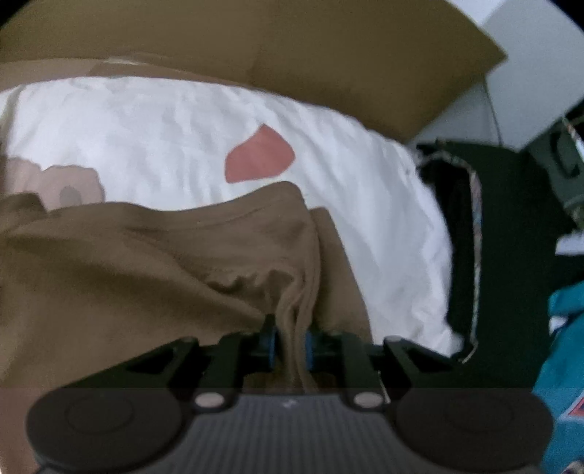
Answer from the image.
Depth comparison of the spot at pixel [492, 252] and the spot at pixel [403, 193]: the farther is the spot at pixel [403, 193].
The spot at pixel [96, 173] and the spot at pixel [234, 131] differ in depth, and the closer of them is the spot at pixel [96, 173].
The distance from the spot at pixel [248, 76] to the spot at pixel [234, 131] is 10.5 centimetres.
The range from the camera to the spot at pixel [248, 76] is 26.1 centimetres.
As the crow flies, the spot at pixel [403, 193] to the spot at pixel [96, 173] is 28.1 centimetres.
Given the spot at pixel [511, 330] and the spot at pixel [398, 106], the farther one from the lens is the spot at pixel [398, 106].
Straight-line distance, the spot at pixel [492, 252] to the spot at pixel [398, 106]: 20.7 centimetres.
